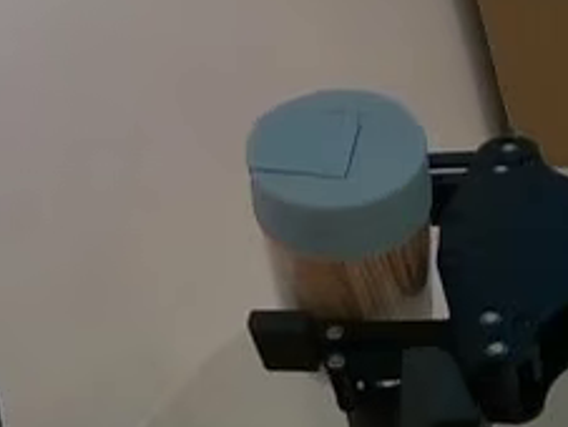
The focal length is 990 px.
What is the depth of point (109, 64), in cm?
58.3
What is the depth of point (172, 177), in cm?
61.2
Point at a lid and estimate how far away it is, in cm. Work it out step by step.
Location: (338, 159)
Endpoints: (252, 182), (427, 165)
Size in the image = √((427 − 252)² + (182 − 165)²) = 176 px
Actual size ≈ 4.7 cm
Distance from the camera = focal length × actual size / size in the image = 990 × 4.7 / 176 = 26.4 cm
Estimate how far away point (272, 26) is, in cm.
69.9
